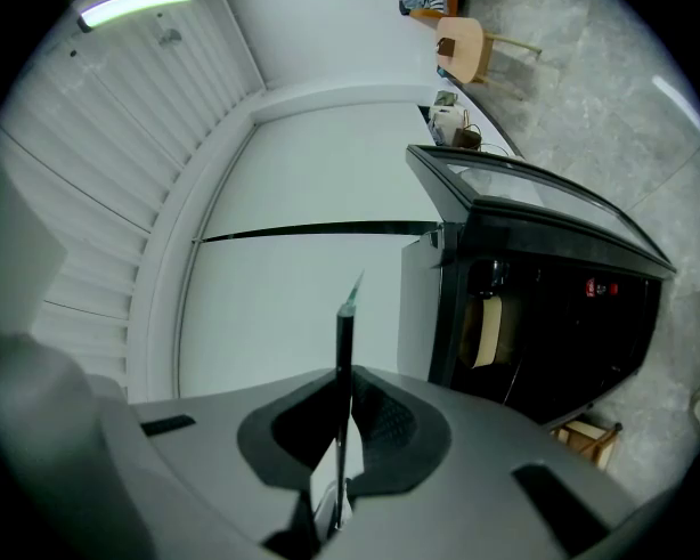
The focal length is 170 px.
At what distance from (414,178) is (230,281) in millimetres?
1428

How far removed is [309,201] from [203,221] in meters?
1.03

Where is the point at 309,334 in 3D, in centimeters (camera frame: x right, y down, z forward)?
(-21.5, 29.0, 87.7)

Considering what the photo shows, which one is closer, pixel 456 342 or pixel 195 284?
pixel 456 342

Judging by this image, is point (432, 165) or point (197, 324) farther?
point (197, 324)

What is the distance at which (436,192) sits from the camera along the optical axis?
7.76 inches

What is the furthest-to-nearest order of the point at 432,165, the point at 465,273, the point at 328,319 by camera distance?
1. the point at 328,319
2. the point at 432,165
3. the point at 465,273

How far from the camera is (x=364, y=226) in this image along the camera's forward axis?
101.4 centimetres

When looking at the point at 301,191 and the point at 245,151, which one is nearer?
the point at 301,191

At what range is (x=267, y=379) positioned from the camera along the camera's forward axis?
32.78 inches

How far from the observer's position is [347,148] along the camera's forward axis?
122.5 cm

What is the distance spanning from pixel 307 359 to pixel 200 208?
1.60 meters

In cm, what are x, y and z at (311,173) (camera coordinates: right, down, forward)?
(-28.9, -81.0, 118.6)

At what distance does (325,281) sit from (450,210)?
848mm

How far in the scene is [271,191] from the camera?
1.20 meters

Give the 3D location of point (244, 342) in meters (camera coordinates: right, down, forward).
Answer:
(-0.638, 0.377, 0.911)

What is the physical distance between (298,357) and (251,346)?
1.026 feet

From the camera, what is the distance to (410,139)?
3.848 feet

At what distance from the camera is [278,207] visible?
44.56 inches

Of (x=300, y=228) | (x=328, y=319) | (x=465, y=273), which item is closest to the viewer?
(x=465, y=273)

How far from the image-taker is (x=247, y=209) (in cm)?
118.8

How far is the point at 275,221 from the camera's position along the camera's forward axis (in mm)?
1093

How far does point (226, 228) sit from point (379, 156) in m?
1.31
